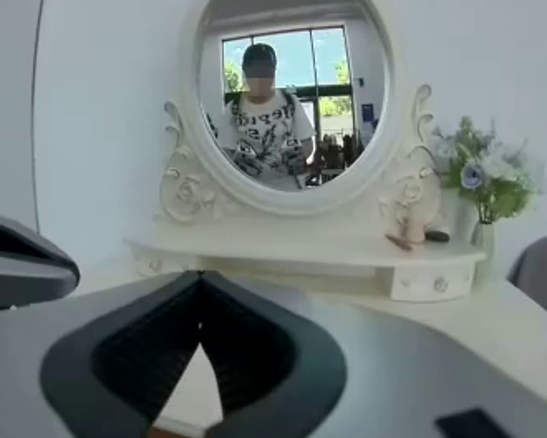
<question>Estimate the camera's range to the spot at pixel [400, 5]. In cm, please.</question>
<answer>In camera coordinates, the spot at pixel [400, 5] has a depth of 42.9 cm.</answer>
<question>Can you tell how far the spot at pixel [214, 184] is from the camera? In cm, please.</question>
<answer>From the look of it, the spot at pixel [214, 184] is 56.9 cm from the camera.</answer>
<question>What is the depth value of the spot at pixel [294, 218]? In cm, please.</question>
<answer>The range from the camera to the spot at pixel [294, 218] is 57.3 cm.</answer>
